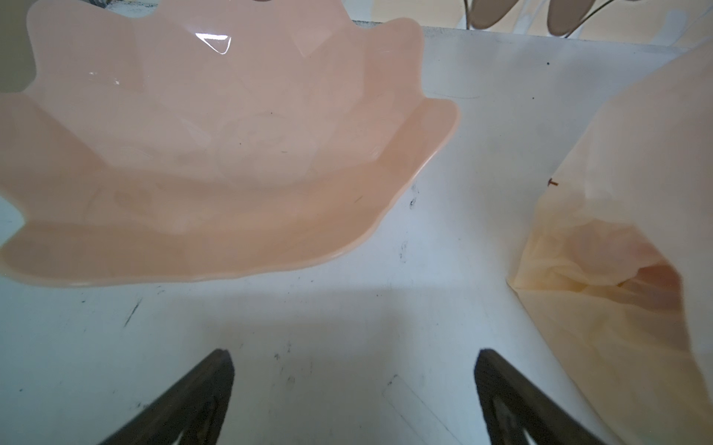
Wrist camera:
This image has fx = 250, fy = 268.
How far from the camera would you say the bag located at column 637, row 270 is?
13.6cm
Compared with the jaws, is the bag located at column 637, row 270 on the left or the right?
right
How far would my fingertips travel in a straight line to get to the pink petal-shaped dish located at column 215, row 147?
17.5cm
